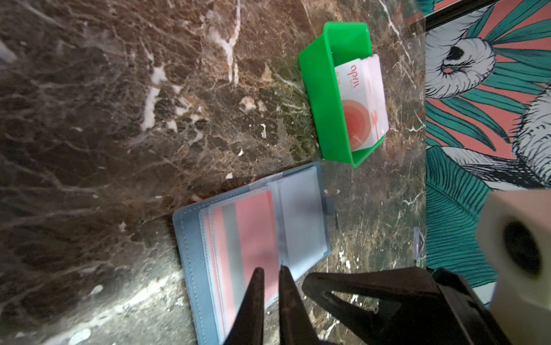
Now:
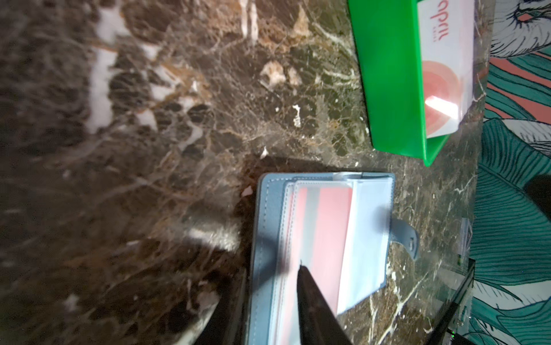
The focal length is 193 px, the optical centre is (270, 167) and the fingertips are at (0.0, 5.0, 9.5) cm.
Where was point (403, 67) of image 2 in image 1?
[332, 103]
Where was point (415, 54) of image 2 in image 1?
[336, 95]
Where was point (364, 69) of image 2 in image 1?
[312, 103]
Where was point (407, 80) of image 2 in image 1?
[335, 111]
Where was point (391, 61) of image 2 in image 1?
[325, 99]
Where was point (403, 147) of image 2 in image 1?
[340, 157]
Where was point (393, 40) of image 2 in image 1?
[325, 86]
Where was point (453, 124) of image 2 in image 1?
[370, 142]
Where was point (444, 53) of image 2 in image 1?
[358, 96]
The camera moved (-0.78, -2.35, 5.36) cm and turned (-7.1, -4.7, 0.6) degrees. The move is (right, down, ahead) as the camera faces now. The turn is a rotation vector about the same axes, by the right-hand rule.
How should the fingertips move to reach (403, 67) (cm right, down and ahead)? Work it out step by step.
Same point in image 1: (332, 103)
Lens distortion: small
With the camera's turn undone = (332, 103) rotated by (7.1, 4.7, -0.6) degrees = (353, 72)
Disparity in x = 353 - 403 = -50 px
Pixels from centre = 353 - 270 = 83 px
Depth = (focal length × move right - pixels from centre × move ahead) / disparity = (193 × (-0.78) - 83 × 5.36) / (-50) = (-150.54 - 444.88) / (-50) = -595.42 / (-50) = 11.9 cm
Right of the camera ≈ 8.2 cm
Down from the camera ≈ -5.8 cm
Offset = (right, down, depth) - fingertips = (8.2, -5.8, 11.9) - (0.0, 5.0, 9.5) = (8.2, -10.8, 2.4) cm
Would the fingertips close on that exact spot? no
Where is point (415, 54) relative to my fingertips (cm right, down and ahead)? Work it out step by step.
Same point in image 1: (336, 95)
Lens distortion: small
With the camera's turn undone = (336, 95) rotated by (7.1, 4.7, -0.6) degrees = (358, 62)
Disparity in x = 358 - 415 = -57 px
Pixels from centre = 358 - 270 = 88 px
Depth = (focal length × move right - pixels from centre × move ahead) / disparity = (193 × (-0.78) - 88 × 5.36) / (-57) = (-150.54 - 471.68) / (-57) = -622.22 / (-57) = 10.9 cm
Right of the camera ≈ 8.2 cm
Down from the camera ≈ -6.0 cm
Offset = (right, down, depth) - fingertips = (8.2, -6.0, 10.9) - (0.0, 5.0, 9.5) = (8.2, -11.0, 1.4) cm
Would the fingertips close on that exact spot? no
